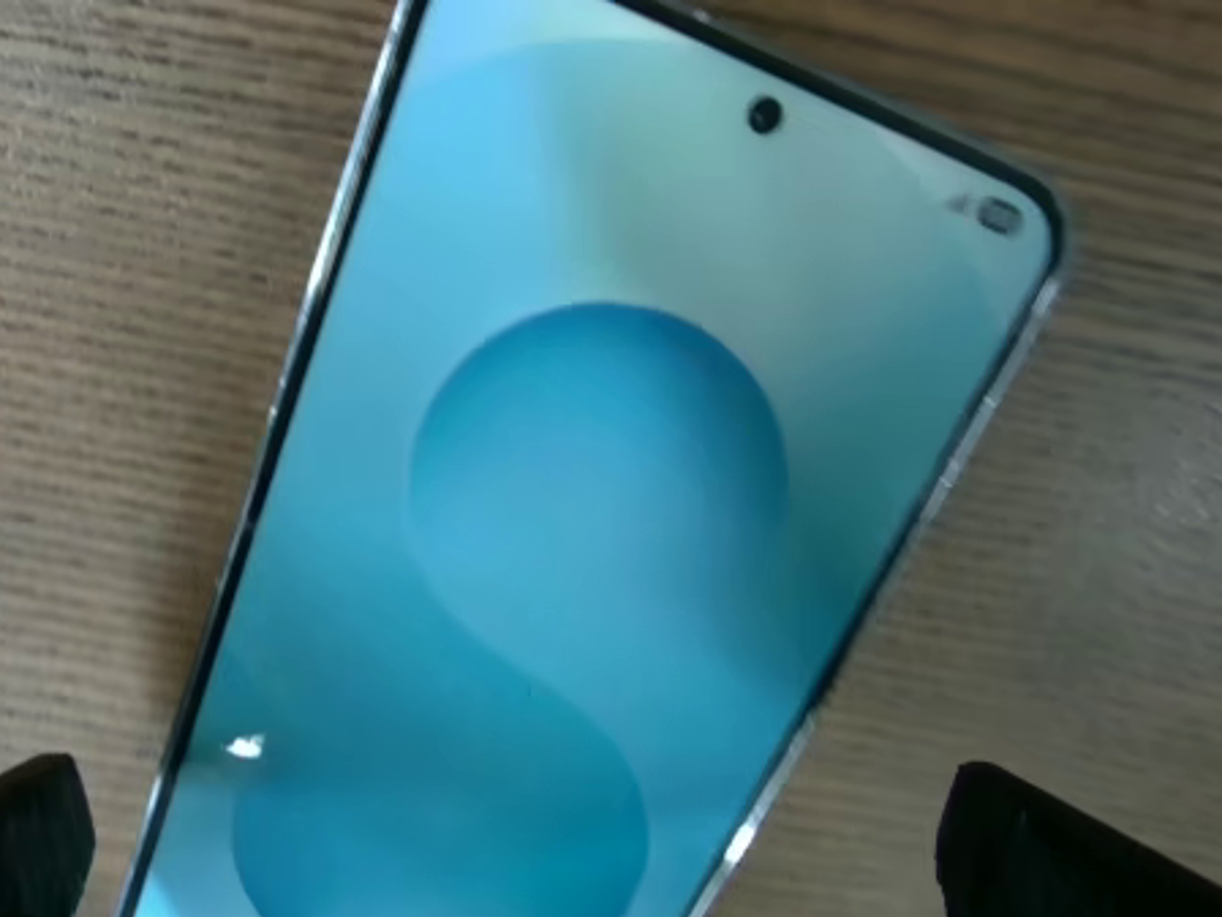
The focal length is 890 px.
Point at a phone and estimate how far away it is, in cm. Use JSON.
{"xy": [681, 281], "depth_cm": 8.9}
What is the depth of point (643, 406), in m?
0.092
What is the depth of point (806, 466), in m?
0.095
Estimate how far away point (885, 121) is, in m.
0.092
